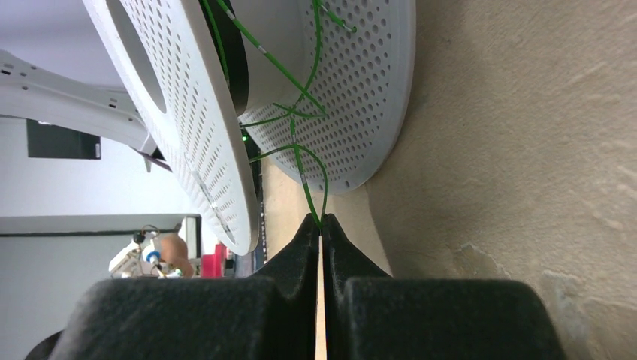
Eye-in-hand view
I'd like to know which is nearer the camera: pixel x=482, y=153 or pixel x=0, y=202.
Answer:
Pixel x=482, y=153.
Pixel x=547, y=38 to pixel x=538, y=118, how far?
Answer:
That's roughly 1.7 centimetres.
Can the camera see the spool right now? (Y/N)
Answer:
Y
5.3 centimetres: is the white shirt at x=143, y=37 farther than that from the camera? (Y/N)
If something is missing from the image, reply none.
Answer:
none
